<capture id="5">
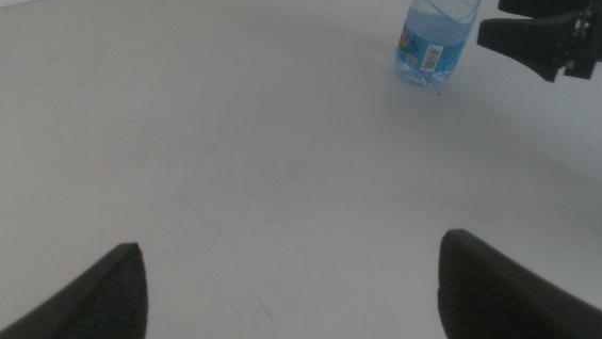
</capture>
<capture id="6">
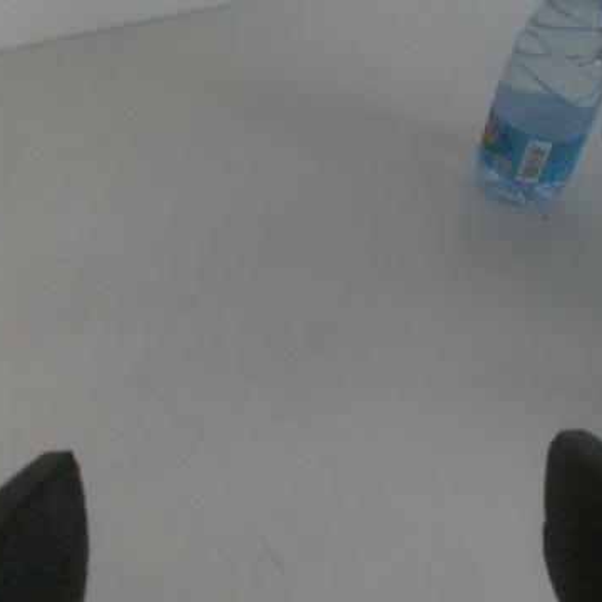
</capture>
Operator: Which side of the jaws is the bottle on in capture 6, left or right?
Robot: Right.
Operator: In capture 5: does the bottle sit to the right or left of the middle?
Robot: Right.
